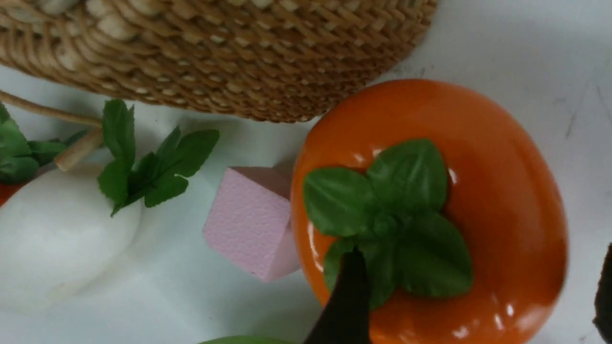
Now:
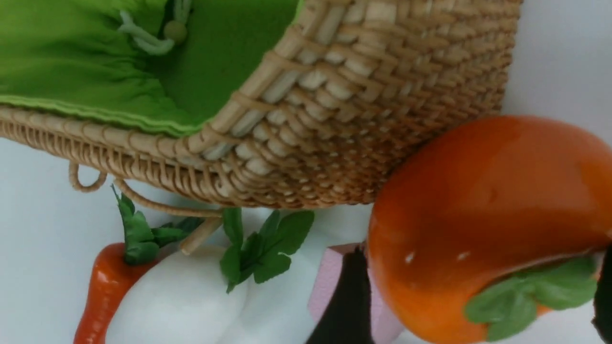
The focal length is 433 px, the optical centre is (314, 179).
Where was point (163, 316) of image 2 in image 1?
[35, 241]
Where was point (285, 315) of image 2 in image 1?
[184, 244]
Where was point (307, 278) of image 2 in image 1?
[209, 205]
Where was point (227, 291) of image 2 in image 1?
[111, 215]
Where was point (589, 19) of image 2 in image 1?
out of view
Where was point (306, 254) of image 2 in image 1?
[209, 179]
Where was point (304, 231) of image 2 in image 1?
[206, 151]
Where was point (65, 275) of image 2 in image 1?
out of view
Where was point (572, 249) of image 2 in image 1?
moved
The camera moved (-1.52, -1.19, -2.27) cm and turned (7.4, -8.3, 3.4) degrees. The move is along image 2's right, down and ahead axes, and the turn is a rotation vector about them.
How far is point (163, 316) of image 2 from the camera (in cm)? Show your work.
Same point in image 1: (35, 241)
Lens distortion: small
Corrected for the turn = (35, 241) rotated by (-7.4, 8.3, -3.4) degrees = (116, 306)
Shift in x = 116 - 163 = -47 px
Pixels from centre = 116 - 314 = -198 px
Depth = (focal length * move right - pixels from centre * move ahead) / shift = (433 * (-1.52) - (-198) * (-2.27)) / (-47) = (-658.16 - 449.46) / (-47) = -1107.62 / (-47) = 23.6 cm
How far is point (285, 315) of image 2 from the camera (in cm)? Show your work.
Same point in image 1: (184, 244)
Lens distortion: small
Corrected for the turn = (184, 244) rotated by (-7.4, 8.3, -3.4) degrees = (253, 305)
Shift in x = 253 - 285 = -32 px
Pixels from centre = 253 - 314 = -61 px
Depth = (focal length * move right - pixels from centre * move ahead) / shift = (433 * (-1.52) - (-61) * (-2.27)) / (-32) = (-658.16 - 138.47) / (-32) = -796.63 / (-32) = 24.9 cm
